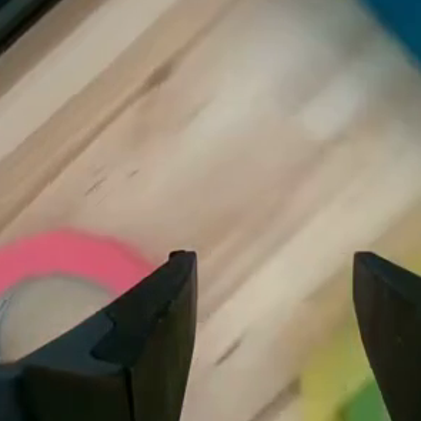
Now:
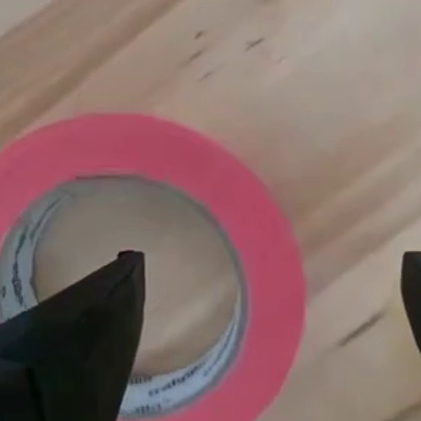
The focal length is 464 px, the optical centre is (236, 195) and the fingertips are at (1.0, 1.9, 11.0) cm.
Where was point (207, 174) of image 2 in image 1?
[107, 266]
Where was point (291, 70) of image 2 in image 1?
[159, 188]
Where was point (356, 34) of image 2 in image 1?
[197, 161]
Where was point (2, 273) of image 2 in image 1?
out of view
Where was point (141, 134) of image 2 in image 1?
[62, 247]
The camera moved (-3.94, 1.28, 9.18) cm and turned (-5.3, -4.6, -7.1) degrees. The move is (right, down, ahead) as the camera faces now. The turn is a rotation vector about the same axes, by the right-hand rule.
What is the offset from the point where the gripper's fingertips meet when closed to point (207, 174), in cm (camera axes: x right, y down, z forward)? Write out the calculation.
Same point in image 1: (107, 266)
Lens distortion: small
Without the rotation = (107, 266) rotated by (5.3, 4.6, 7.1) degrees = (142, 208)
Shift in x = 142 - 207 = -65 px
Pixels from centre = 142 - 236 = -94 px
Depth = (focal length * move right - pixels from centre * move ahead) / shift = (464 * (-3.94) - (-94) * 9.18) / (-65) = (-1828.16 - (-862.92)) / (-65) = -965.24 / (-65) = 14.8 cm
Right of the camera = (x - centre x) * depth / focal length = (207 - 236) * 14.8 / 464 = -0.9 cm
Down from the camera = (y - centre y) * depth / focal length = (174 - 195) * 14.8 / 464 = -0.7 cm
Offset = (right, down, depth) - fingertips = (-0.9, -0.7, 14.8) - (1.0, 1.9, 11.0) = (-1.9, -2.6, 3.8) cm
Would closing now pinch that exact spot? no
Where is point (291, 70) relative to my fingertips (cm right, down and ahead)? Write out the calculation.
Same point in image 1: (159, 188)
Lens distortion: small
Without the rotation = (159, 188) rotated by (5.3, 4.6, 7.1) degrees = (201, 138)
Shift in x = 201 - 291 = -90 px
Pixels from centre = 201 - 236 = -35 px
Depth = (focal length * move right - pixels from centre * move ahead) / shift = (464 * (-3.94) - (-35) * 9.18) / (-90) = (-1828.16 - (-321.3)) / (-90) = -1506.86 / (-90) = 16.7 cm
Right of the camera = (x - centre x) * depth / focal length = (291 - 236) * 16.7 / 464 = 2.0 cm
Down from the camera = (y - centre y) * depth / focal length = (70 - 195) * 16.7 / 464 = -4.5 cm
Offset = (right, down, depth) - fingertips = (2.0, -4.5, 16.7) - (1.0, 1.9, 11.0) = (1.0, -6.4, 5.7) cm
Would closing now pinch that exact spot? no
